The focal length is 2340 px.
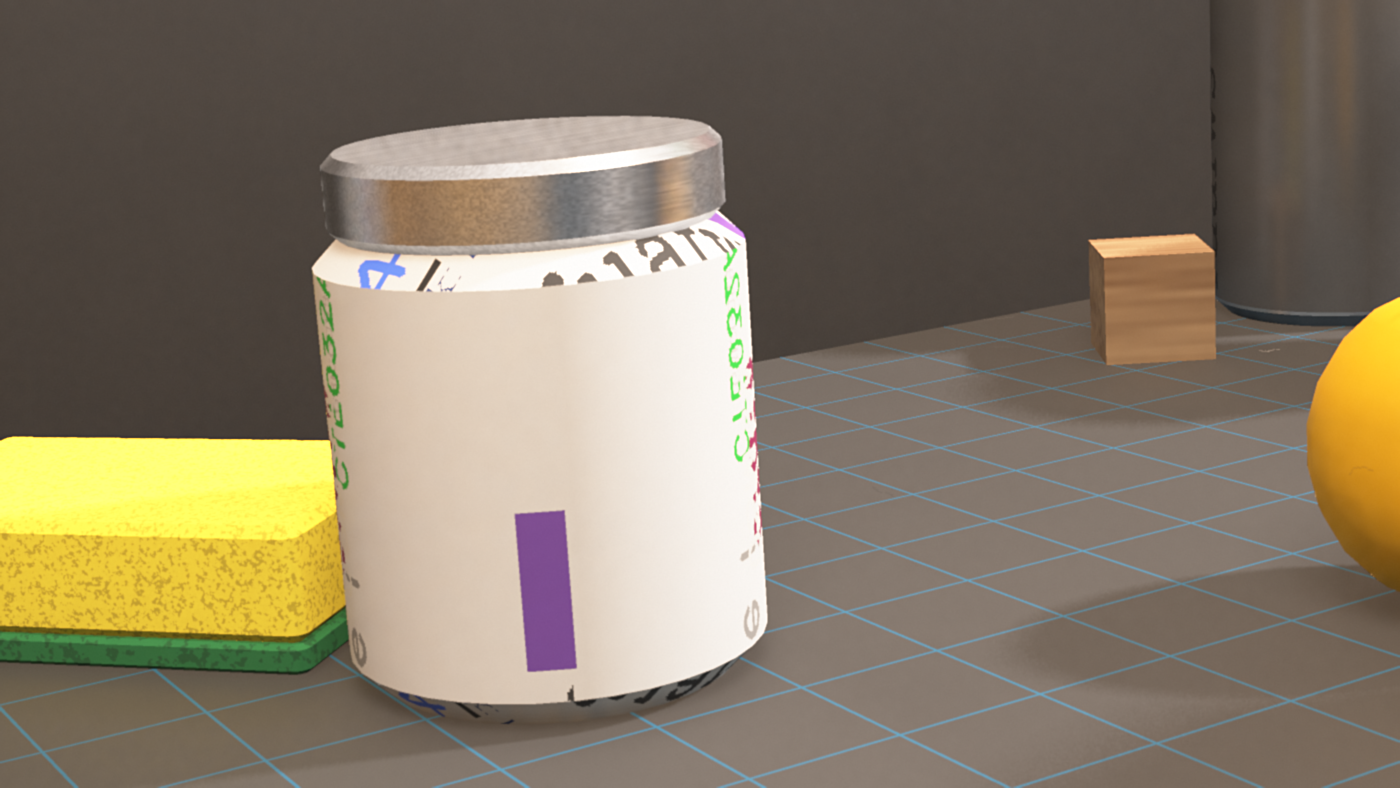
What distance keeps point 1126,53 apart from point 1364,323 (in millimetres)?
729

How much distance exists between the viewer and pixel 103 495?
0.465m

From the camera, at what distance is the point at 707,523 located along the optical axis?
40.7 cm

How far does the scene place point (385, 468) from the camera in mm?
400

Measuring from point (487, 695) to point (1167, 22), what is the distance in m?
0.829

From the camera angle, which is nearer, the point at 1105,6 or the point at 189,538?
the point at 189,538

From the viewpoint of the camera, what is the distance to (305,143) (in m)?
0.931

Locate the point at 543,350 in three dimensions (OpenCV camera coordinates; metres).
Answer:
(-0.026, -0.007, 0.386)

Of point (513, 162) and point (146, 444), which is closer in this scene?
point (513, 162)

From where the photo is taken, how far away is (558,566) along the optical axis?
395 mm

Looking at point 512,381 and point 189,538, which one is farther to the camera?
point 189,538

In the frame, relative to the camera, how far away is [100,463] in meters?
0.492

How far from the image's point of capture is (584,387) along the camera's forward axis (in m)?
0.389

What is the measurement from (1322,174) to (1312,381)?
0.081 metres

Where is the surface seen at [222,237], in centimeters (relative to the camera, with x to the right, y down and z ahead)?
(-18.7, -6.1, 91.9)

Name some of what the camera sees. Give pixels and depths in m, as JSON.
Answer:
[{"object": "block", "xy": [1152, 299], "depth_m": 0.649}]

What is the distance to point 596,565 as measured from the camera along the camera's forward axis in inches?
15.59

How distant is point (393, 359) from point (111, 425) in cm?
54.5
